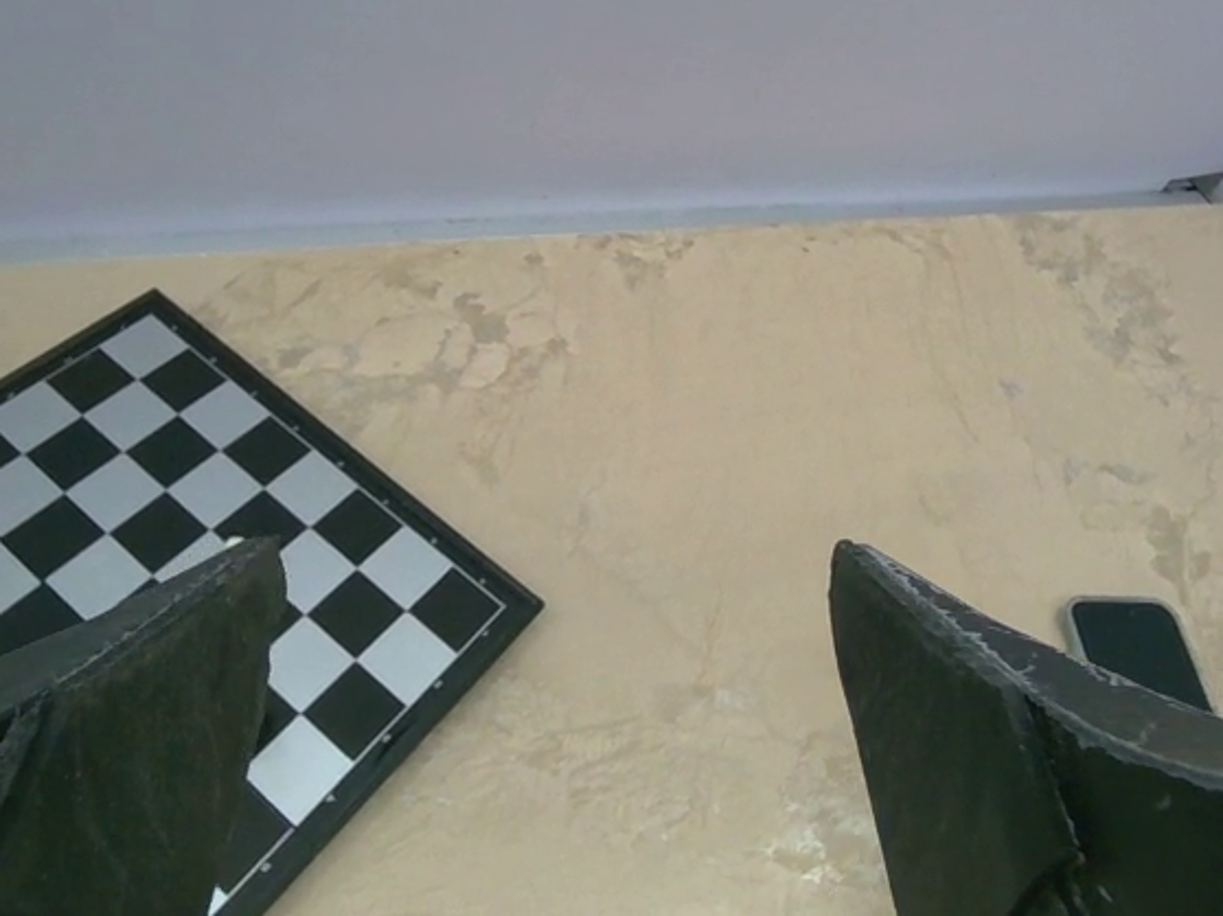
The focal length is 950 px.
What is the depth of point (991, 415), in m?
0.656
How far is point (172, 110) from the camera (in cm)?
58.1
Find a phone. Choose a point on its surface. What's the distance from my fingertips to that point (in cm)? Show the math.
Where the fingertips would meet: at (555, 560), depth: about 14.8 cm
Phone: at (1123, 627), depth: about 56.0 cm
Ahead = object depth - fingertip depth = 56.0 - 14.8 = 41.2 cm
Right of the fingertips: about 31.7 cm
Down from the fingertips: about 10.9 cm
Straight-line distance = sqrt(ahead^2 + right^2 + down^2) = sqrt(41.2^2 + 31.7^2 + 10.9^2) = 53.1 cm
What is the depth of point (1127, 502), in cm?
63.0
